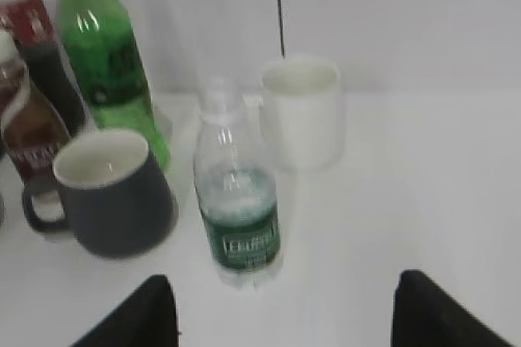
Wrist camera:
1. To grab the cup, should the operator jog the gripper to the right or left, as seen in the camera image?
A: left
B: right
A
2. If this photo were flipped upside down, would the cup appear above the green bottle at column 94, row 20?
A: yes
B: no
A
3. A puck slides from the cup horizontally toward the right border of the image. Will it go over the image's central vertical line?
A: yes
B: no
A
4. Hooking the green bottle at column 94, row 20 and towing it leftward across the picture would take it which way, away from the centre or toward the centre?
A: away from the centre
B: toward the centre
A
